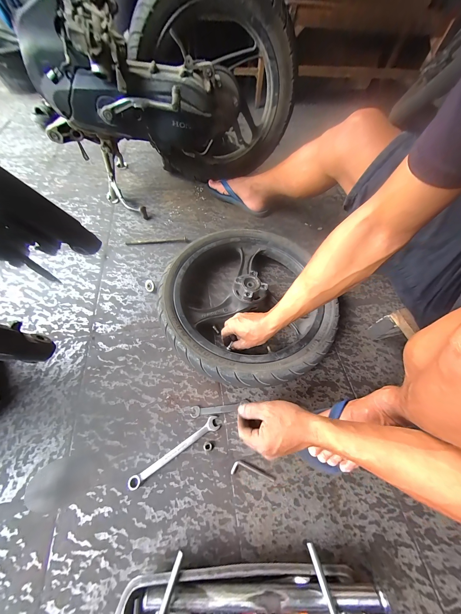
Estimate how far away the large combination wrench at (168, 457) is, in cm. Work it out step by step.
Edges: (128, 488), (219, 419)
True span parallel to the image plane ≈ 22.0 cm
Span in pixels = √((219 - 128)² + (488 - 419)²) = 114 px
Focal length ≈ 220 px
Distance from the camera = focal length · true span / span in pixels = 220 · 22.0 / 114 = 42.5 cm
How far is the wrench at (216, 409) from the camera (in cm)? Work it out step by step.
Edges: (190, 409), (250, 401)
True span parallel to the image plane ≈ 12.9 cm
Span in pixels = √((250 - 190)² + (409 - 401)²) = 61 px
Distance from the camera = focal length · true span / span in pixels = 220 · 12.9 / 61 = 46.5 cm
